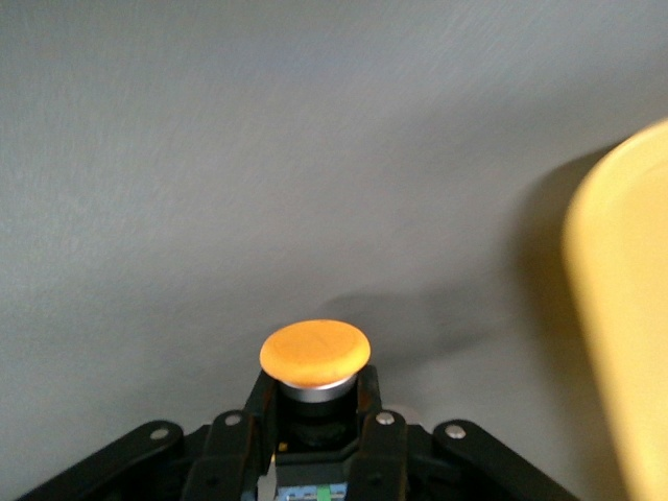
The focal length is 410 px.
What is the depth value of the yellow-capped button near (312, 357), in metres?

About 0.14 metres.

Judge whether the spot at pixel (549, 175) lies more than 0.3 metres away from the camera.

No.

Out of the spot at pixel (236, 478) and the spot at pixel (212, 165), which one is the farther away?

The spot at pixel (212, 165).

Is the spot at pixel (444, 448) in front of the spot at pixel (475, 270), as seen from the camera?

Yes.

